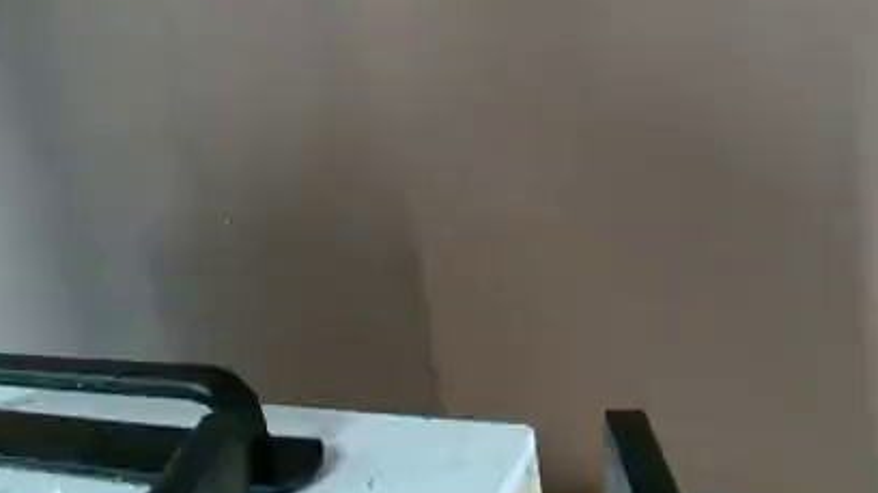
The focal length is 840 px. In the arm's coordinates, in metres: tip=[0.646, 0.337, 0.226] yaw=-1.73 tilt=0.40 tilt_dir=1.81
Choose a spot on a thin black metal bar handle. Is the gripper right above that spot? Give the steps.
Thin black metal bar handle: at (199, 384)
Going straight down, the gripper lands at: (648, 139)
Offset right in the picture ≈ -0.119 m
Offset up in the picture ≈ -0.057 m
Picture right, in the arm's axes = (cos(yaw), sin(yaw)) = (cos(-1.73), sin(-1.73)) = (-0.159, -0.987)
Picture up, in the arm's axes = (-sin(yaw), cos(yaw)) = (0.987, -0.159)
Move = offset right × picture right + offset up × picture up = -0.119 × (-0.159, -0.987) + (-0.057) × (0.987, -0.159) = (-0.037, 0.127) m
New position = tip + move = (0.646, 0.337) + (-0.037, 0.127) = (0.609, 0.464) m
Length of the move = √((-0.037)² + 0.127²) = 0.132 m
Lined up (within 0.02 m)? 0.132 ≥ 0.02, so no
